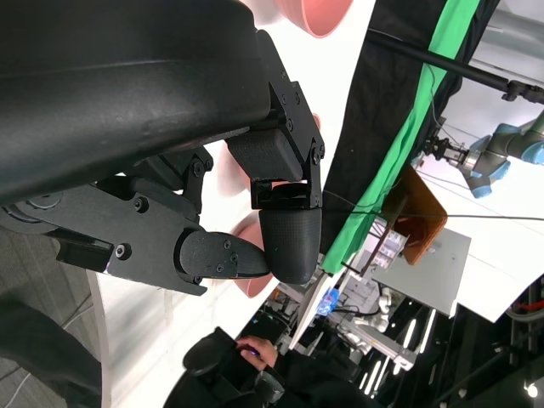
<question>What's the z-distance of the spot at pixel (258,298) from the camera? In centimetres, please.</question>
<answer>77.7 cm.</answer>
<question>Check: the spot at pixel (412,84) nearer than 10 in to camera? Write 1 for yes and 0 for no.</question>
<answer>0</answer>
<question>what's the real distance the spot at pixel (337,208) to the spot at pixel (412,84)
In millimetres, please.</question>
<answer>425 mm.</answer>
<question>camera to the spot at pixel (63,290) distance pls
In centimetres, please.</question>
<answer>118.3 cm.</answer>
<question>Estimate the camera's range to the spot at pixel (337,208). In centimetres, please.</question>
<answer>106.5 cm.</answer>
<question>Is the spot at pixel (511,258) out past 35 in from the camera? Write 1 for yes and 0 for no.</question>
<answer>1</answer>
